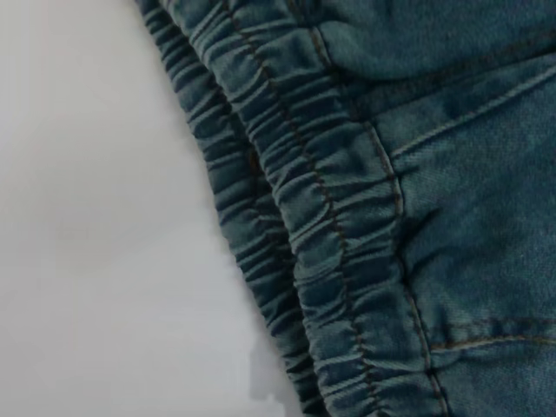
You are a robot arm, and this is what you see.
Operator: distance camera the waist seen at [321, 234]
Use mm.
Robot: approx. 179 millimeters
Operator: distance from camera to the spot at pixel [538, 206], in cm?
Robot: approx. 18 centimeters
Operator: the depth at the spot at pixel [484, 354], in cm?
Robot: approx. 18 centimeters
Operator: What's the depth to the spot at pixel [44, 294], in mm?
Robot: approx. 198 millimeters
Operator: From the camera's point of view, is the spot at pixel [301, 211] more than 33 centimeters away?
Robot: nope
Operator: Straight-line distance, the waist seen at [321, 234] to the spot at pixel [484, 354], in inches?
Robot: approx. 3 inches
